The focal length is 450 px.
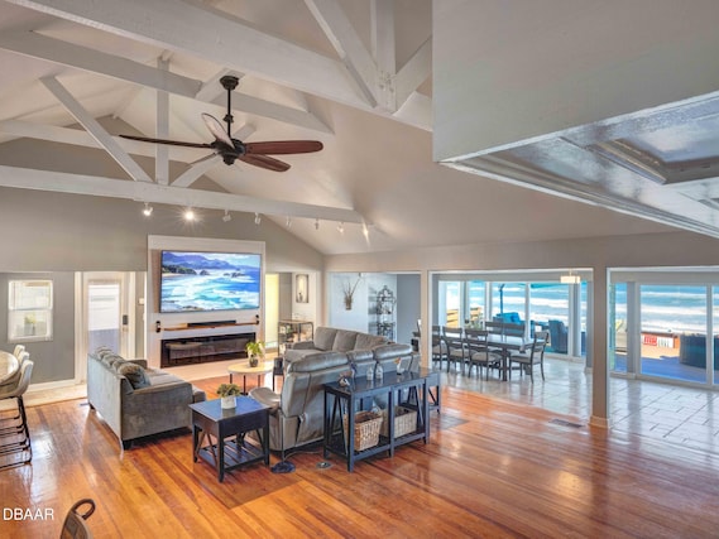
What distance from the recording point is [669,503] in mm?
3883

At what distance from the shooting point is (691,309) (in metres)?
8.19

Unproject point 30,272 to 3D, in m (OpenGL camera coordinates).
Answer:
(-4.97, -0.04, -6.80)

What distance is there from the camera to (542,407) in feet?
21.6

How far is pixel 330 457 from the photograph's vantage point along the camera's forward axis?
4.73m

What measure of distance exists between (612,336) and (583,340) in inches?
50.4

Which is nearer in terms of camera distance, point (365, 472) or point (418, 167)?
point (365, 472)

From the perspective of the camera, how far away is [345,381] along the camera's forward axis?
474cm

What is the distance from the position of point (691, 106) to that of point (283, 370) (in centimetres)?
739

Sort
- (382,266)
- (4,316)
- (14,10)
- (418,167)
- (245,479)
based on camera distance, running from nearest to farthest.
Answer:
(14,10)
(245,479)
(418,167)
(4,316)
(382,266)

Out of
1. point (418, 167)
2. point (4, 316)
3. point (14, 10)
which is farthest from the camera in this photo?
point (4, 316)

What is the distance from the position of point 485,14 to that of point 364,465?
15.1 ft

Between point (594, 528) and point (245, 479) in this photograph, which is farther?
point (245, 479)

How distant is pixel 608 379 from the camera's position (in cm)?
572

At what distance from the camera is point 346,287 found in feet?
34.4

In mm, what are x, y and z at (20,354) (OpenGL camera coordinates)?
(-3890, -972, -5155)

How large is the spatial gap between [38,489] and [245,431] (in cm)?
187

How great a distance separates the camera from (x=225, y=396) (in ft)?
14.7

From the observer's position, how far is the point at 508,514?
3.68 meters

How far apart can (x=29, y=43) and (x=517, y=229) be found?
5.56 meters

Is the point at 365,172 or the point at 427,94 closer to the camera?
the point at 427,94

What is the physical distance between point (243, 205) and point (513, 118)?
597 cm

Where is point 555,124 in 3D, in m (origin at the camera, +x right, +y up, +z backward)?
(0.21, 0.16, -0.49)
